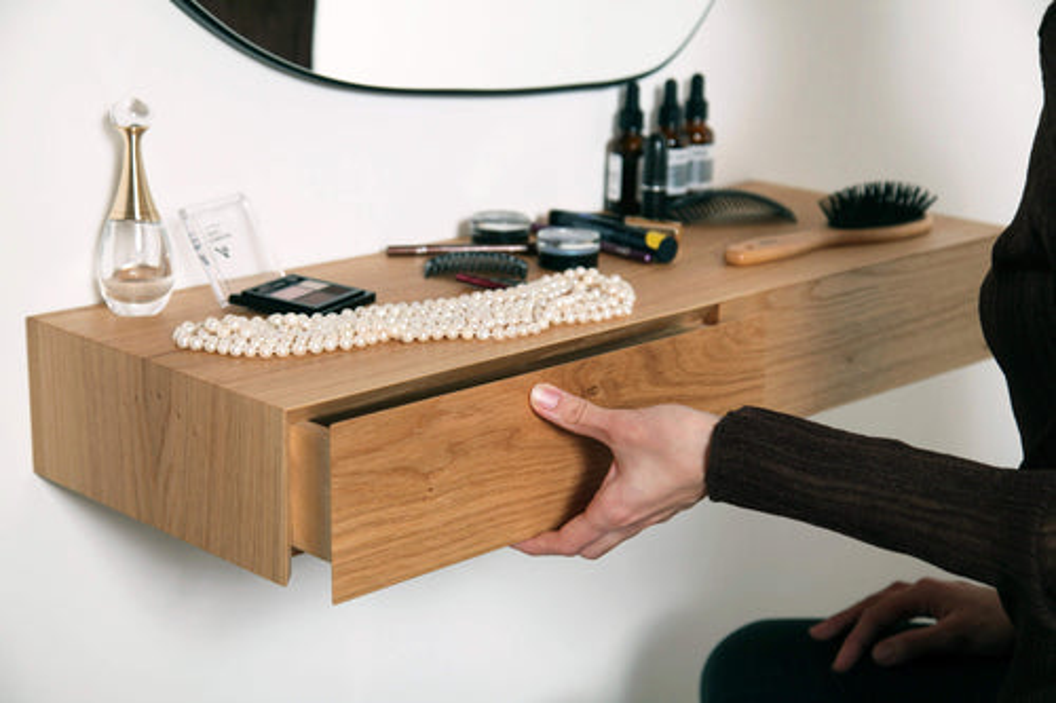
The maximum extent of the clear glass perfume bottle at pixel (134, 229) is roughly fourteen centimetres.
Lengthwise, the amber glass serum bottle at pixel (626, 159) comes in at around eleven centimetres.
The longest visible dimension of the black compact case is ten centimetres.
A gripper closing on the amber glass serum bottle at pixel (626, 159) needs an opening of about three centimetres.
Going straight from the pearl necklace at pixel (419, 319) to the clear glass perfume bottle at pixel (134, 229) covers twenty centimetres.
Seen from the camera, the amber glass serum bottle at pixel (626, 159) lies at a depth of one hundred sixty-four centimetres.
